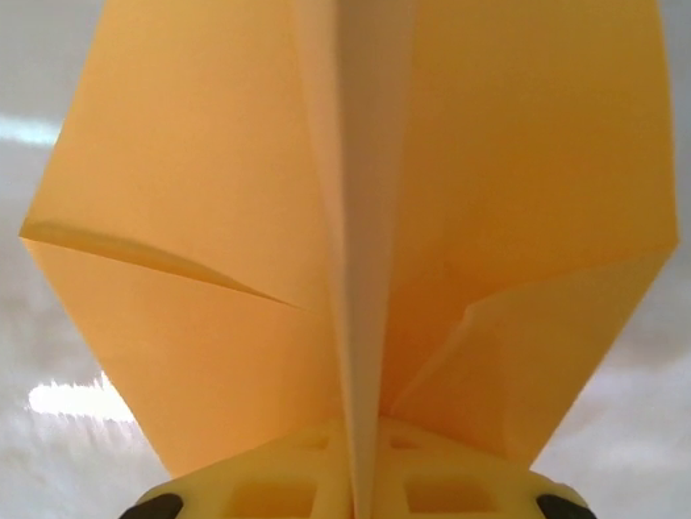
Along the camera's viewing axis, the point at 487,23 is 9.4 cm out.
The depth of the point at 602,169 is 10.0 cm.
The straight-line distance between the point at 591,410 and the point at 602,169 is 5.5 cm.
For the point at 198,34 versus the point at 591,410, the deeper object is the point at 591,410.
